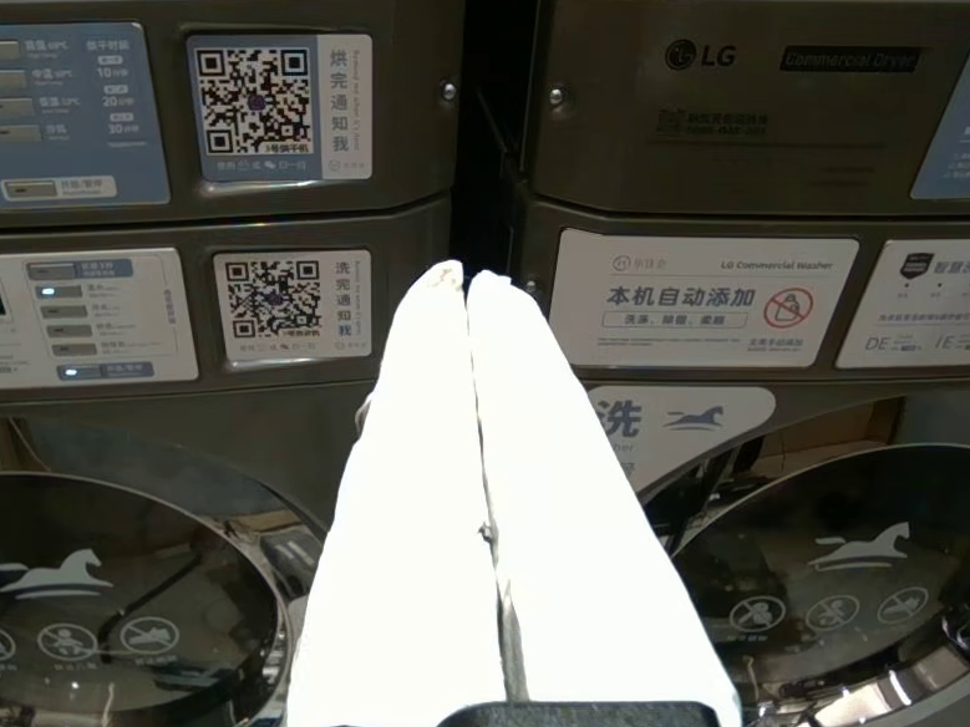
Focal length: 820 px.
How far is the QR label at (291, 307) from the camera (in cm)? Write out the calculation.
True size ≈ 10.0 cm
Edges: (220, 309), (370, 305)
Apparent size = √((370 − 220)² + (309 − 305)²) = 150 px
Depth = focal length × true size / apparent size = 820 × 10.0 / 150 = 54.7 cm
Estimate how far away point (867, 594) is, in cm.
79.7
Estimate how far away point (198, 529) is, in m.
0.691
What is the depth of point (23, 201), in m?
0.478
